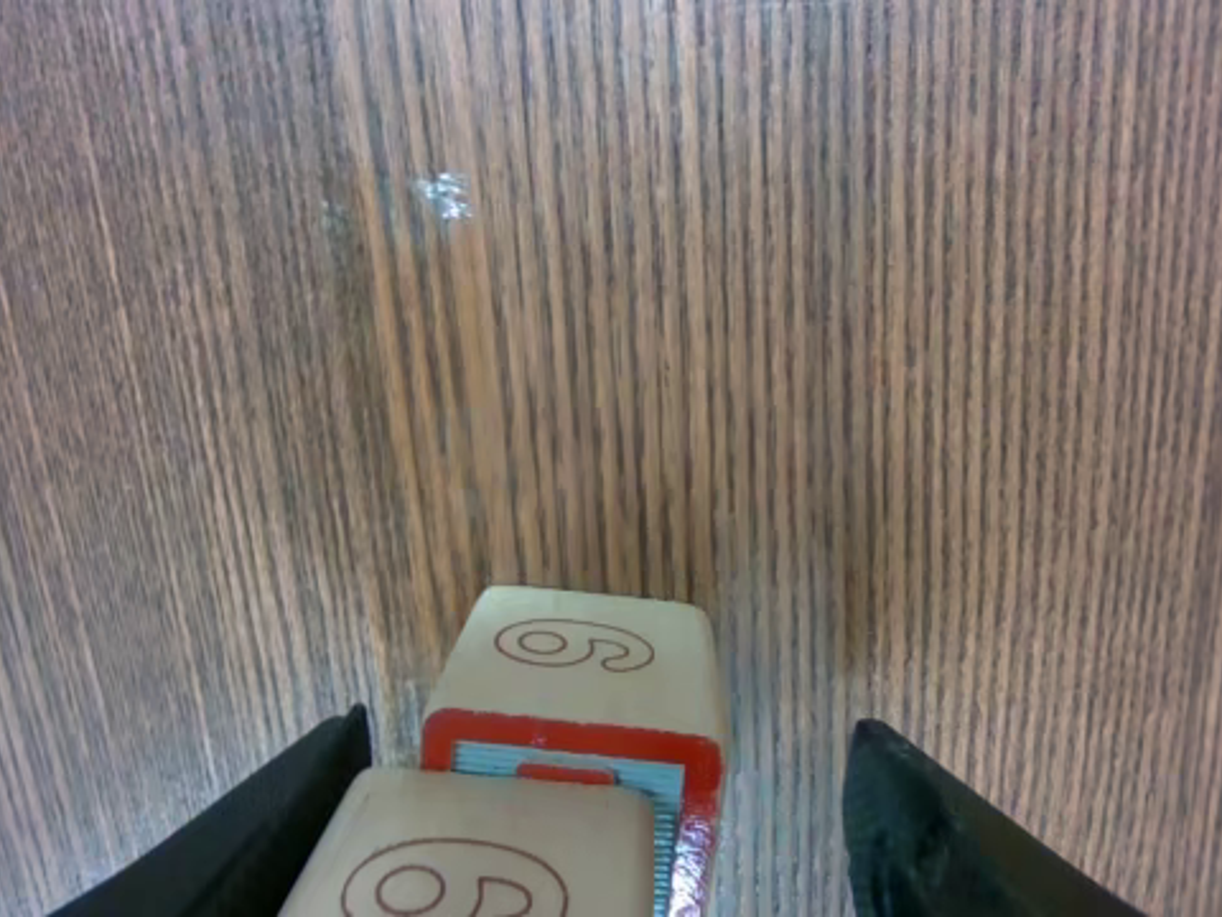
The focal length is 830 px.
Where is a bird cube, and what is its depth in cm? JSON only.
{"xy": [576, 696], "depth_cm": 8.2}
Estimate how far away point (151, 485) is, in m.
0.106
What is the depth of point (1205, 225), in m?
0.092
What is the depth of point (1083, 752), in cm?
10.9
